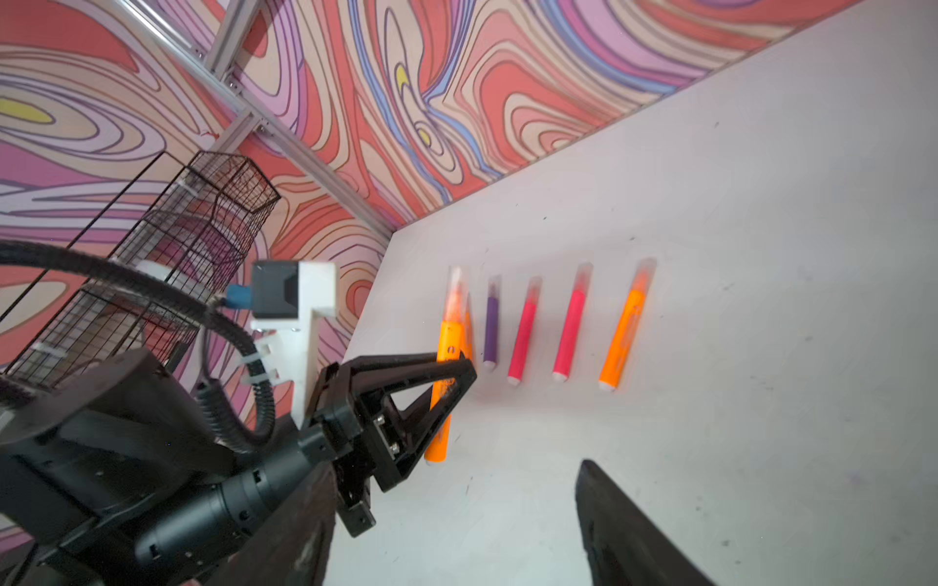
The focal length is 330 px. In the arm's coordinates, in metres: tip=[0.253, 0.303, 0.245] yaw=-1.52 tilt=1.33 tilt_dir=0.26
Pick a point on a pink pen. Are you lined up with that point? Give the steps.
Pink pen: at (516, 369)
Spot straight below the gripper: (669, 568)
Gap right in the picture: about -0.081 m
Gap up in the picture: about 0.173 m
Picture right, in the arm's axes = (cos(yaw), sin(yaw)) = (cos(-1.52), sin(-1.52)) = (0.051, -0.999)
Picture up, in the arm's axes = (-sin(yaw), cos(yaw)) = (0.999, 0.051)
Move = gap right * picture right + gap up * picture up = -0.081 * (0.051, -0.999) + 0.173 * (0.999, 0.051) = (0.169, 0.090) m
New position = tip + move = (0.253, 0.303) + (0.169, 0.090) = (0.422, 0.393) m
Length of the move = sqrt(0.169^2 + 0.090^2) = 0.191 m
Lined up (within 0.02 m)? 0.191 >= 0.02, so no
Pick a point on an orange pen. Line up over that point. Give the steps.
Orange pen: at (620, 346)
Spot straight below the gripper: (669, 568)
Gap right in the picture: about 0.029 m (measured in the arm's xy plane; from this camera angle, the point appears left of the landing spot)
Gap up in the picture: about 0.151 m
Picture right, in the arm's axes = (cos(yaw), sin(yaw)) = (cos(-1.52), sin(-1.52)) = (0.051, -0.999)
Picture up, in the arm's axes = (-sin(yaw), cos(yaw)) = (0.999, 0.051)
Move = gap right * picture right + gap up * picture up = 0.029 * (0.051, -0.999) + 0.151 * (0.999, 0.051) = (0.152, -0.021) m
New position = tip + move = (0.253, 0.303) + (0.152, -0.021) = (0.405, 0.282) m
Length of the move = sqrt(0.152^2 + (-0.021)^2) = 0.153 m
Lined up before the move (within 0.02 m)? 0.153 >= 0.02, so no
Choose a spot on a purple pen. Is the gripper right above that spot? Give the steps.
Purple pen: at (490, 355)
Spot straight below the gripper: (669, 568)
Gap right in the picture: about -0.113 m
Gap up in the picture: about 0.205 m
Picture right, in the arm's axes = (cos(yaw), sin(yaw)) = (cos(-1.52), sin(-1.52)) = (0.051, -0.999)
Picture up, in the arm's axes = (-sin(yaw), cos(yaw)) = (0.999, 0.051)
Move = gap right * picture right + gap up * picture up = -0.113 * (0.051, -0.999) + 0.205 * (0.999, 0.051) = (0.199, 0.123) m
New position = tip + move = (0.253, 0.303) + (0.199, 0.123) = (0.452, 0.426) m
Length of the move = sqrt(0.199^2 + 0.123^2) = 0.234 m
Lined up (within 0.02 m)? 0.234 >= 0.02, so no
